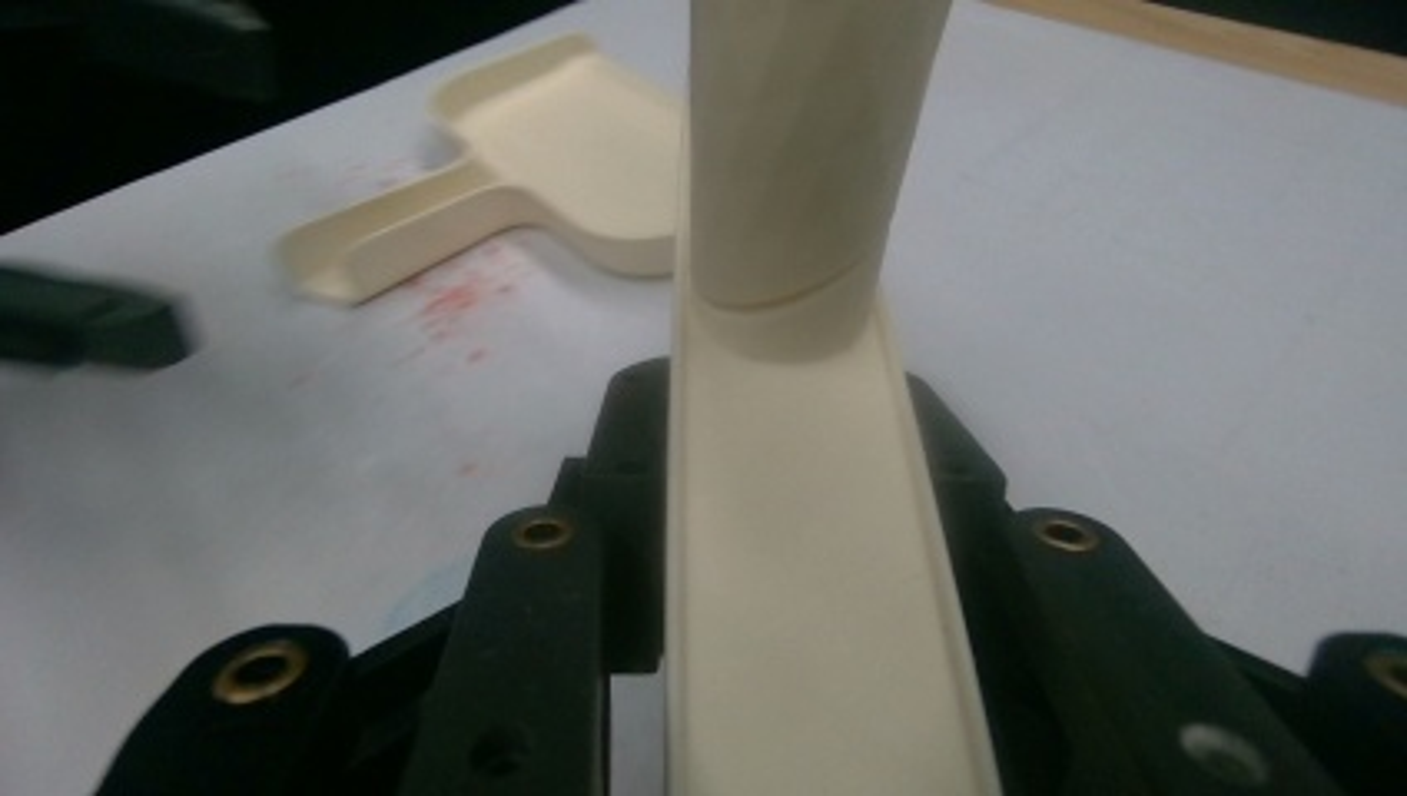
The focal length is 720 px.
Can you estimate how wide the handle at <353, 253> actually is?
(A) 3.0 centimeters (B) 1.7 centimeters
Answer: A
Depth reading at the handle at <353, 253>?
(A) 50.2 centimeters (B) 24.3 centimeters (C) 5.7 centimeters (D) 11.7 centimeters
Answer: B
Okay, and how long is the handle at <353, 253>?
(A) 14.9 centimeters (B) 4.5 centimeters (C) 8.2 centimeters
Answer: C
